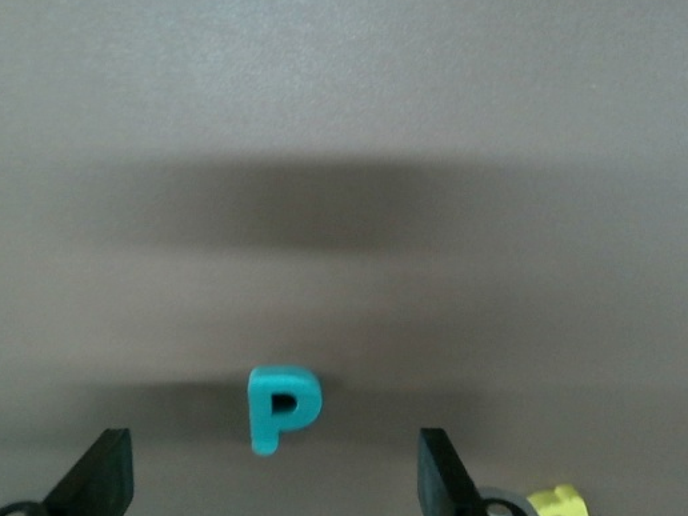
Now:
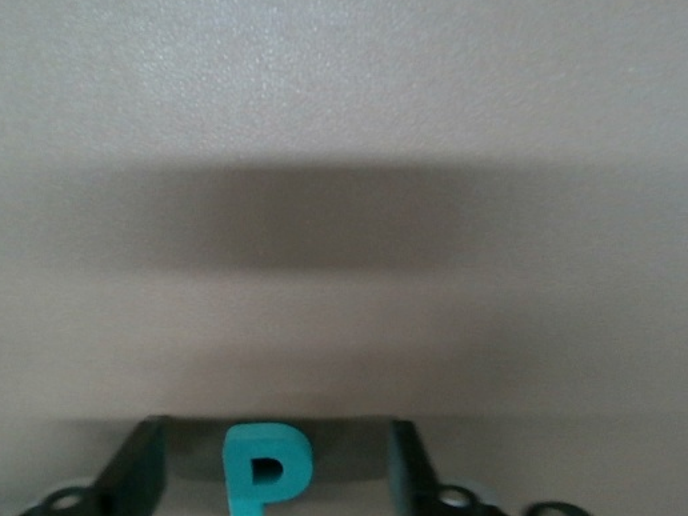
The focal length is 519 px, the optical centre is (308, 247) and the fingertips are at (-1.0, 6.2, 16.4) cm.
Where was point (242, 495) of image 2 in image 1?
[262, 425]
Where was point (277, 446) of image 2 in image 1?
[293, 384]
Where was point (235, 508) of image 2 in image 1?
[256, 436]
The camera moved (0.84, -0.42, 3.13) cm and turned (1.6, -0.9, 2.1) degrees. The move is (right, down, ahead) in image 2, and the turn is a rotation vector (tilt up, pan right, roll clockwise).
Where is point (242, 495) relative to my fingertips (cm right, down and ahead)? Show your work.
In image 1: (262, 425)
Lens distortion: small
Corrected for the turn = (262, 425) rotated by (-1.6, 0.9, -2.1) degrees = (277, 443)
Shift in y = 443 - 495 = -52 px
Pixels from centre = 443 - 247 = 196 px
Depth = (focal length * move down - pixels from centre * move ahead) / shift = (519 * (-0.42) - 196 * 3.13) / (-52) = (-217.98 - 613.48) / (-52) = -831.46 / (-52) = 16.0 cm
Right of the camera = (x - centre x) * depth / focal length = (242 - 308) * 16.0 / 519 = -2.0 cm
Down from the camera = (y - centre y) * depth / focal length = (495 - 247) * 16.0 / 519 = 7.6 cm
From the fingertips = (right, down, depth) - fingertips = (-2.0, 7.6, 16.0) - (-1.0, 6.2, 16.4) = (-1.0, 1.4, -0.4) cm
Between the fingers? maybe
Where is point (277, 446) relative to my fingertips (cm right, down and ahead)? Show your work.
In image 1: (293, 384)
Lens distortion: small
Corrected for the turn = (293, 384) rotated by (-1.6, 0.9, -2.1) degrees = (306, 400)
Shift in y = 400 - 446 = -46 px
Pixels from centre = 400 - 247 = 153 px
Depth = (focal length * move down - pixels from centre * move ahead) / shift = (519 * (-0.42) - 153 * 3.13) / (-46) = (-217.98 - 478.89) / (-46) = -696.87 / (-46) = 15.1 cm
Right of the camera = (x - centre x) * depth / focal length = (277 - 308) * 15.1 / 519 = -0.9 cm
Down from the camera = (y - centre y) * depth / focal length = (446 - 247) * 15.1 / 519 = 5.8 cm
From the fingertips = (right, down, depth) - fingertips = (-0.9, 5.8, 15.1) - (-1.0, 6.2, 16.4) = (0.1, -0.4, -1.3) cm
Between the fingers? yes
